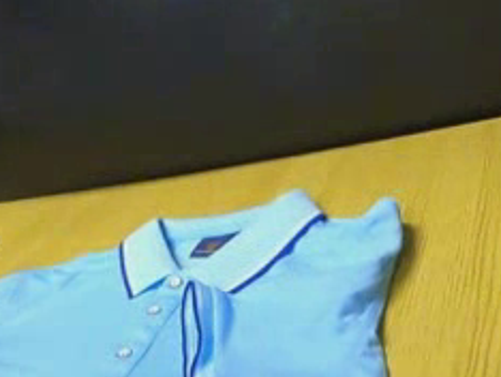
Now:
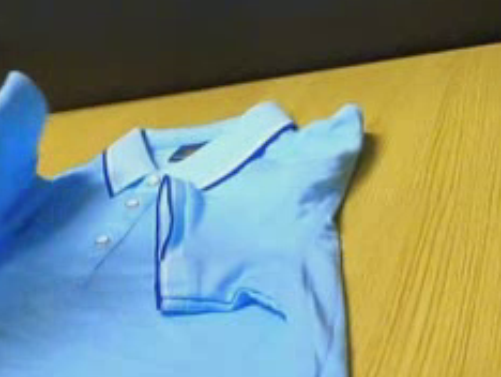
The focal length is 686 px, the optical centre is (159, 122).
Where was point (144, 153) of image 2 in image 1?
[164, 247]
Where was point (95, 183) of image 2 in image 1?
[112, 282]
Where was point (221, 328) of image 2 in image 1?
out of view
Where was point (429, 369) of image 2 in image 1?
out of view
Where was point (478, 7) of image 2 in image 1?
out of view
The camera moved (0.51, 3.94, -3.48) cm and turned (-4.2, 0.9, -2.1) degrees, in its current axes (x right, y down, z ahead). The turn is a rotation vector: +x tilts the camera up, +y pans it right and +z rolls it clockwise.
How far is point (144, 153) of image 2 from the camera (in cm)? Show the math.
Match in image 1: (164, 247)
Lens distortion: too large to triangulate
Depth ≈ 56.2 cm
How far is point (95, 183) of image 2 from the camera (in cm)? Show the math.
Match in image 1: (112, 282)
Lens distortion: too large to triangulate
Depth ≈ 53.8 cm
